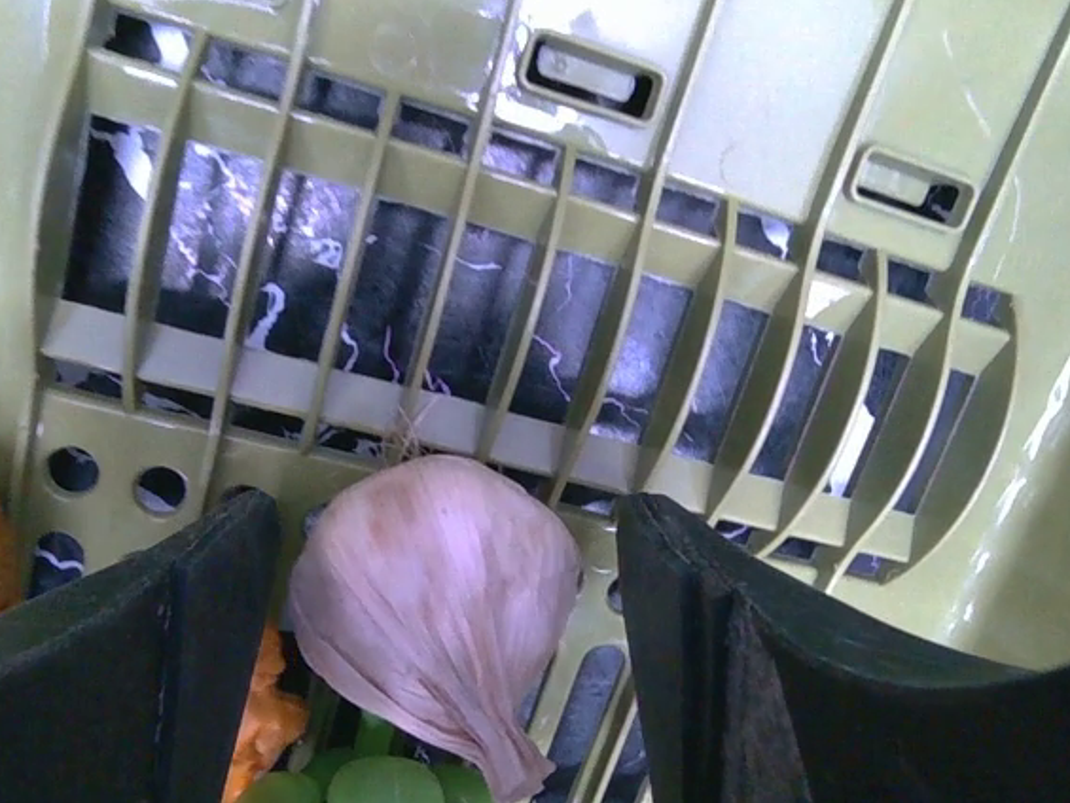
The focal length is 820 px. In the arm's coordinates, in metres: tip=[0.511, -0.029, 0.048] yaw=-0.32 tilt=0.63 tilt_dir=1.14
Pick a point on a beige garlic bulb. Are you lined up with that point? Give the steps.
Beige garlic bulb: pixel (438, 567)
Spot straight below the gripper: (446, 508)
Error right in the picture ≈ -0.003 m
Error up in the picture ≈ 0.000 m
Picture right, in the arm's axes = (cos(yaw), sin(yaw)) = (cos(-0.32), sin(-0.32)) = (0.949, -0.315)
Picture up, in the arm's axes = (-sin(yaw), cos(yaw)) = (0.315, 0.949)
Move = error right × picture right + error up × picture up = -0.003 × (0.949, -0.315) + 0.000 × (0.315, 0.949) = (-0.003, 0.001) m
Goal = tip + move = (0.511, -0.029) + (-0.003, 0.001) = (0.508, -0.028) m
Distance to move = √((-0.003)² + 0.001²) = 0.003 m
Lined up (within 0.02 m)? 0.003 < 0.02, so yes
